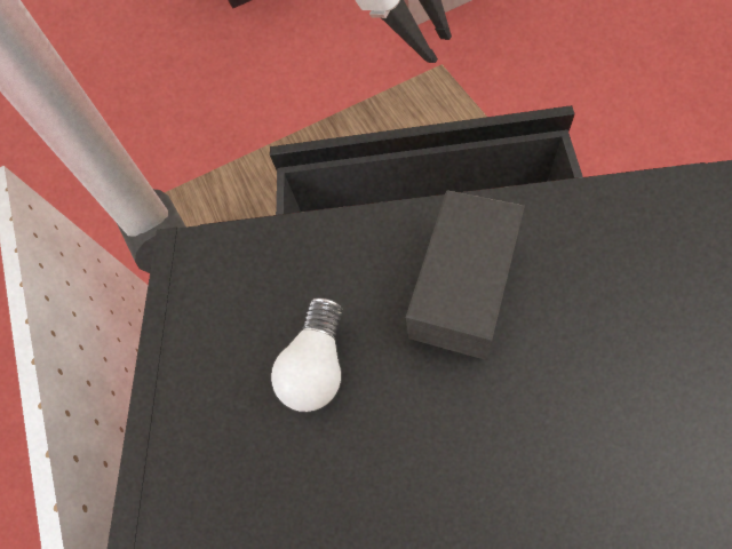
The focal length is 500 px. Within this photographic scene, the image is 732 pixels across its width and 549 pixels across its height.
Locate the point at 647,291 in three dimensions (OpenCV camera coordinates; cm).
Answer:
(14.0, 0.8, 24.8)

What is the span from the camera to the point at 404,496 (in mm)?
220

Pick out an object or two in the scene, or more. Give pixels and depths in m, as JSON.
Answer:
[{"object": "block", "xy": [464, 273], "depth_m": 0.230}, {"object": "bulb", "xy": [310, 360], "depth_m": 0.221}]

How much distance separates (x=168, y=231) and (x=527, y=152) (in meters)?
0.384

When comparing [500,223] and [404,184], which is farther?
[404,184]

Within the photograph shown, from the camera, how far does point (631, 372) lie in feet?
0.761

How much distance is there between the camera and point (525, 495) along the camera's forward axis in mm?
215

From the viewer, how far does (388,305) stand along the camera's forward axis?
262mm

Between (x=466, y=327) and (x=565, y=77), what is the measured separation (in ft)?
5.786

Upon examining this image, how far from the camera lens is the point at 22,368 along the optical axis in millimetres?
557

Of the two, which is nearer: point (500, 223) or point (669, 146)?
point (500, 223)

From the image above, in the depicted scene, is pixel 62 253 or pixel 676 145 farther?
pixel 676 145

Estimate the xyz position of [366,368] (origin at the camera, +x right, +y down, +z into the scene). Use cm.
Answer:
(0.0, 4.7, 24.8)

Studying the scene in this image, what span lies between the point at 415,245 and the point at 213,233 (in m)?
0.121

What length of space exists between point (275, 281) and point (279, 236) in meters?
0.030

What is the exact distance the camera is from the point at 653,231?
26.2 cm

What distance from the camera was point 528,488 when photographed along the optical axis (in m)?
0.216

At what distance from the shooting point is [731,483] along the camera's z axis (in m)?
0.208
